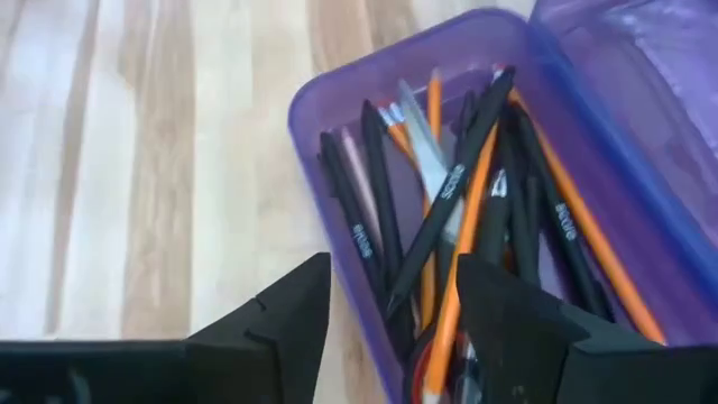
To aim at the slim black pen at pixel (589, 292), where should the TCP go, across and up or down?
A: right by 0.100 m, up by 0.045 m
B: left by 0.100 m, up by 0.045 m
C: left by 0.100 m, down by 0.045 m
D: right by 0.100 m, down by 0.045 m

D

How far does the TCP still need to travel forward to reach the level of the slim black pen at pixel (589, 292)?
A: 0.052 m
B: 0.034 m
C: 0.022 m

A

